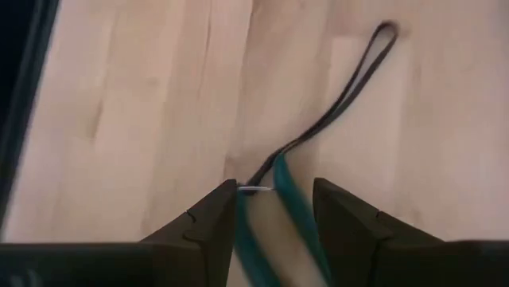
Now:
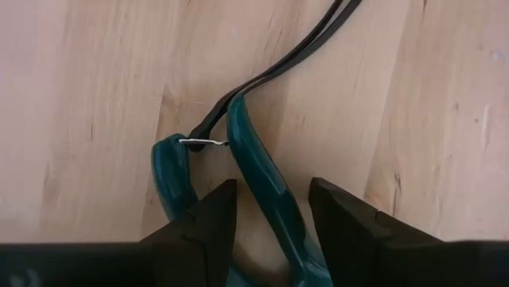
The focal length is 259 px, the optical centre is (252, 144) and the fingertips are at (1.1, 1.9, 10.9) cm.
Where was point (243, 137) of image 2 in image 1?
[286, 186]
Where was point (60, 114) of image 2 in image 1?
[156, 171]
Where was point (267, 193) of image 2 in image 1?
[310, 227]
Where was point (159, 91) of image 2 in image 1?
[223, 153]
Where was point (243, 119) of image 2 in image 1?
[285, 171]
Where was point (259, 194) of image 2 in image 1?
[301, 229]
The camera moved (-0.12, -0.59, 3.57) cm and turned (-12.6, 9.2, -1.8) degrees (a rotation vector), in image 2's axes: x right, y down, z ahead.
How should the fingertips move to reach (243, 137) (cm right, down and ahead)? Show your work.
Same point in image 1: (286, 186)
Lens distortion: small
With the camera's turn undone = (286, 186) rotated by (12.6, -9.2, 1.8) degrees = (243, 129)
Disparity in y = 129 - 137 = -8 px, too small to triangulate
Estimated depth ≈ 9.2 cm
Right of the camera = (x - centre x) · depth / focal length = (243 - 252) · 9.2 / 259 = -0.3 cm
Down from the camera = (y - centre y) · depth / focal length = (137 - 144) · 9.2 / 259 = -0.2 cm
Offset = (right, down, depth) - fingertips = (-0.3, -0.2, 9.2) - (1.1, 1.9, 10.9) = (-1.4, -2.1, -1.7) cm
Between the fingers? no
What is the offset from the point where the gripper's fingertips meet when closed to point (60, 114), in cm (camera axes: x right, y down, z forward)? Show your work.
Same point in image 1: (156, 171)
Lens distortion: small
With the camera's turn undone = (156, 171) rotated by (12.6, -9.2, 1.8) degrees = (105, 110)
Disparity in x = 105 - 60 = 45 px
Pixels from centre = 105 - 252 = -147 px
Depth = (focal length · move right - pixels from centre · move ahead) / disparity = (259 · (-0.12) - (-147) · 3.57) / 45 = (-31.08 - (-524.79)) / 45 = 493.71 / 45 = 11.0 cm
Right of the camera = (x - centre x) · depth / focal length = (60 - 252) · 11.0 / 259 = -8.2 cm
Down from the camera = (y - centre y) · depth / focal length = (114 - 144) · 11.0 / 259 = -1.3 cm
Offset = (right, down, depth) - fingertips = (-8.2, -1.3, 11.0) - (1.1, 1.9, 10.9) = (-9.3, -3.2, 0.1) cm
Between the fingers? no
